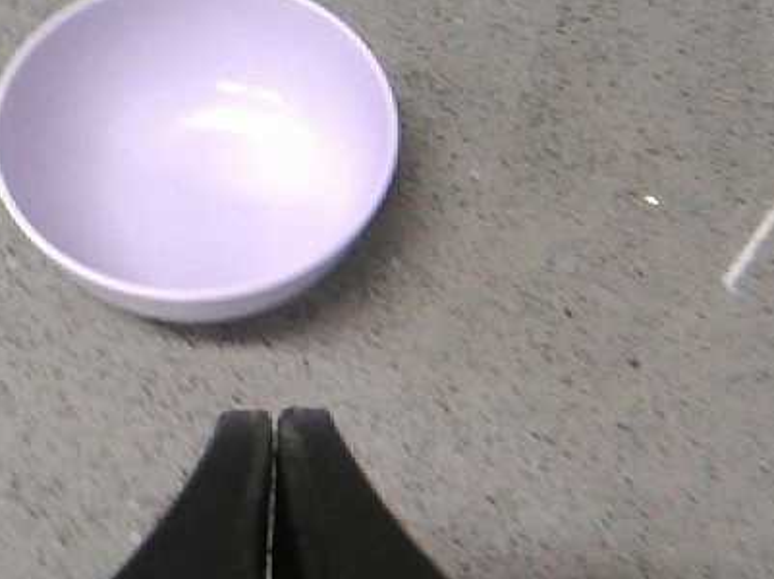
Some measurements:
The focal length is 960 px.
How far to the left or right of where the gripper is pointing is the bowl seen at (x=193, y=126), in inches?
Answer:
1.2 in to the left
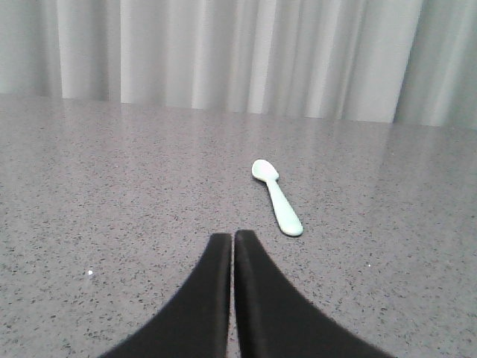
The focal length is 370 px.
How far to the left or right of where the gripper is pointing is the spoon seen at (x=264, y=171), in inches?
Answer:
1.9 in to the right
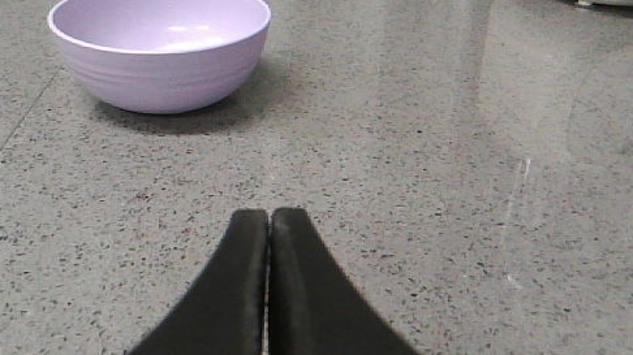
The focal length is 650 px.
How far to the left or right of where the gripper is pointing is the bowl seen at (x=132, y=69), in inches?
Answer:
2.8 in to the left
